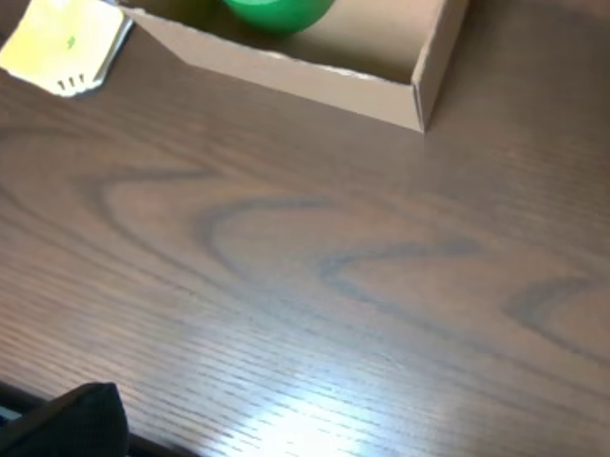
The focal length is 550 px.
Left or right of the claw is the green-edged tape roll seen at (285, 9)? Left
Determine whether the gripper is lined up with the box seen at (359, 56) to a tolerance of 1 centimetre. Nope
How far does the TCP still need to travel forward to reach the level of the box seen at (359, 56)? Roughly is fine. 0.34 metres
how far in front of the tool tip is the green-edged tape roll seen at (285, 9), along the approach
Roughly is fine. 0.32 metres
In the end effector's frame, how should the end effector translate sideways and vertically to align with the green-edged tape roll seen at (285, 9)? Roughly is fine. 0.07 metres left, 0.05 metres up
